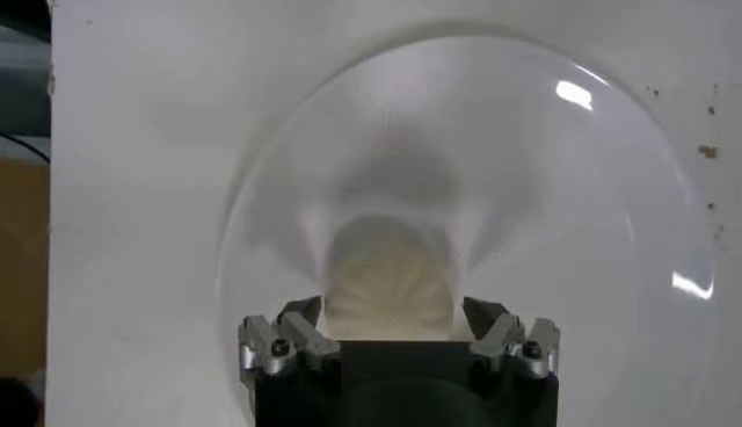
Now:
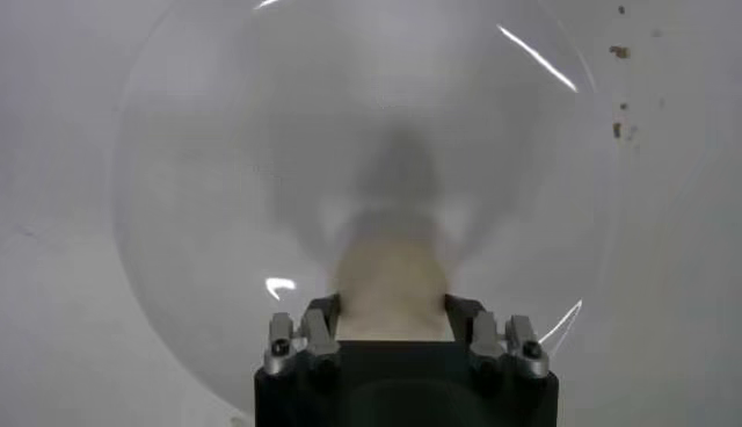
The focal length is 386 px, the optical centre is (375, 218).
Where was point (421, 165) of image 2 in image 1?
[513, 265]
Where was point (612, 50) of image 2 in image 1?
[702, 150]
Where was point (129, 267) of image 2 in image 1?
[231, 373]
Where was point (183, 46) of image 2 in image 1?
[291, 158]
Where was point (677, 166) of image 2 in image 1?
out of view
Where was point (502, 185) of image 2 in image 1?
[592, 285]
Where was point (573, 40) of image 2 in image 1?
[663, 139]
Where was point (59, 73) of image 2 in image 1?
[161, 176]
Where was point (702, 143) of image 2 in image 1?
out of view
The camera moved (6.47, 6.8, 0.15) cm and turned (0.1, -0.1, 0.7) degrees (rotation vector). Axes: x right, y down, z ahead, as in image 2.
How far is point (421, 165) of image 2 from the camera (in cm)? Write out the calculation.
Match in image 1: (513, 265)
Lens distortion: small
Corrected for the turn = (513, 265) rotated by (-0.1, 0.1, -0.7) degrees = (514, 264)
Disparity in y = 264 - 165 = 99 px
Pixels from centre = 264 - 218 = 46 px
Depth = (focal length · move down - pixels from centre · move ahead) / disparity = (386 · 6.8 - 46 · 0.15) / 99 = (2624.8 - 6.9) / 99 = 2617.9 / 99 = 26.4 cm
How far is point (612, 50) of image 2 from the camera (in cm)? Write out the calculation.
Match in image 1: (702, 150)
Lens distortion: small
Corrected for the turn = (702, 150) rotated by (-0.1, 0.1, -0.7) degrees = (702, 147)
Disparity in y = 147 - 50 = 97 px
Pixels from centre = 147 - 218 = -71 px
Depth = (focal length · move down - pixels from centre · move ahead) / disparity = (386 · 6.8 - (-71) · 0.15) / 97 = (2624.8 - (-10.65)) / 97 = 2635.45 / 97 = 27.2 cm
